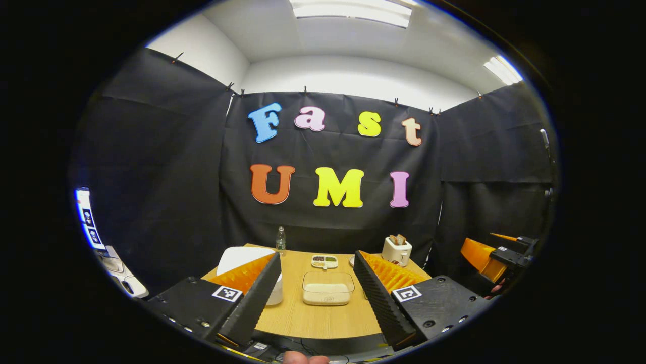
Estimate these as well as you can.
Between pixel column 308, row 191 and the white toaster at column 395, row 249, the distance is 25.8 in.
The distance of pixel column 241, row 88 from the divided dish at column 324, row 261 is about 65.0 in.
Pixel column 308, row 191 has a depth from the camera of 40.5 in.
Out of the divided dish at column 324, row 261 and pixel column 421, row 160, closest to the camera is the divided dish at column 324, row 261.
